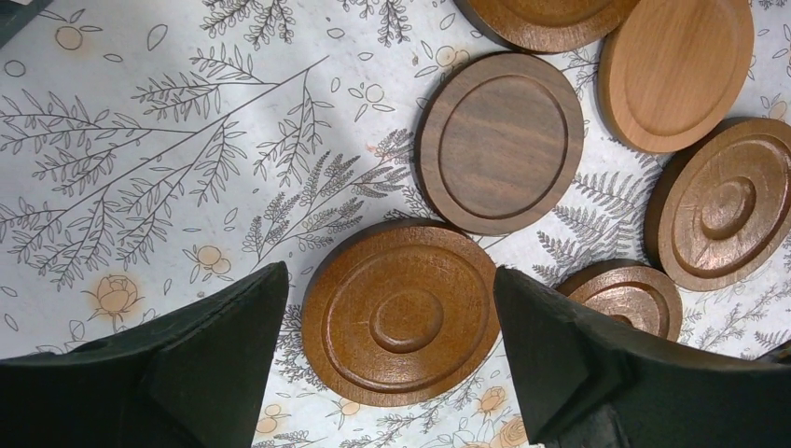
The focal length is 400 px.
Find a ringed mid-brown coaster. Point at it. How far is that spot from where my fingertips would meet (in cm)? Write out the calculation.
Where the fingertips would meet: at (391, 278), depth: about 14.9 cm
Ringed mid-brown coaster: at (498, 151), depth: about 19.7 cm
Ahead = object depth - fingertip depth = 19.7 - 14.9 = 4.8 cm
Right of the fingertips: about 5.2 cm
Down from the fingertips: about -5.6 cm
Straight-line distance = sqrt(ahead^2 + right^2 + down^2) = sqrt(4.8^2 + 5.2^2 + (-5.6)^2) = 9.0 cm
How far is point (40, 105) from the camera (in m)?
0.152
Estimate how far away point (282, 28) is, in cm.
16.3
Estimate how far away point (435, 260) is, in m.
0.205
